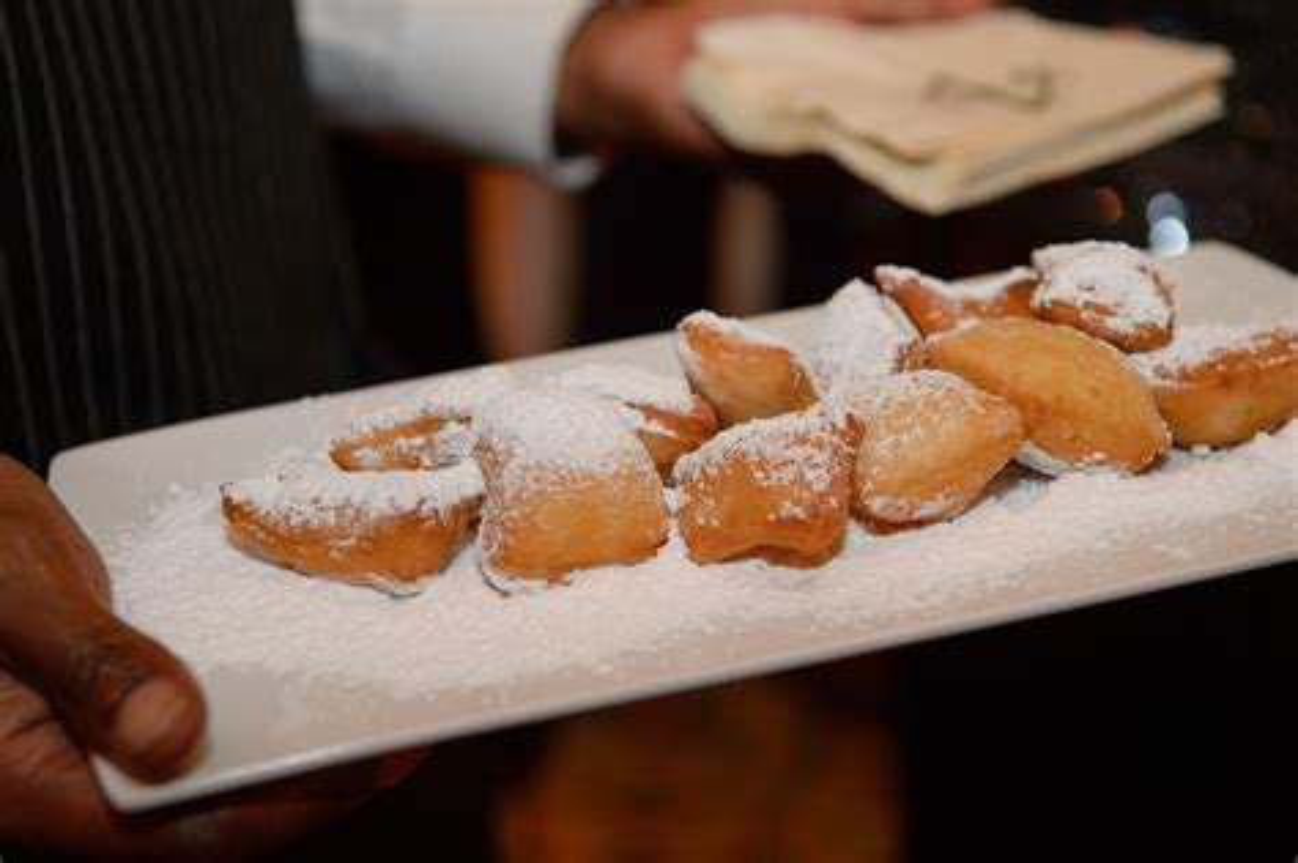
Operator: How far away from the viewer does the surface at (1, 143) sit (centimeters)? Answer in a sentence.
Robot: The camera is separated from the surface at (1, 143) by 78.2 cm.
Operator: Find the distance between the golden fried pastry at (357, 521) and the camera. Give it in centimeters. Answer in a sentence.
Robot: The golden fried pastry at (357, 521) sits 59.8 cm from the camera.
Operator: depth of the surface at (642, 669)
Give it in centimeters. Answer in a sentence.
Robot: Along the camera's viewing axis, the surface at (642, 669) is 55.0 cm out.
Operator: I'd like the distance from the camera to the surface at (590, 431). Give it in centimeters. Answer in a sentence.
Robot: The depth of the surface at (590, 431) is 61.3 cm.
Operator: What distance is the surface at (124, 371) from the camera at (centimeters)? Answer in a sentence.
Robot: Measured from the camera, the surface at (124, 371) is 84.1 cm away.
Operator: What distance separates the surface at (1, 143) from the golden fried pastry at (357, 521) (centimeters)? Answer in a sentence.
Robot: The Euclidean distance from the surface at (1, 143) to the golden fried pastry at (357, 521) measures 26.0 cm.
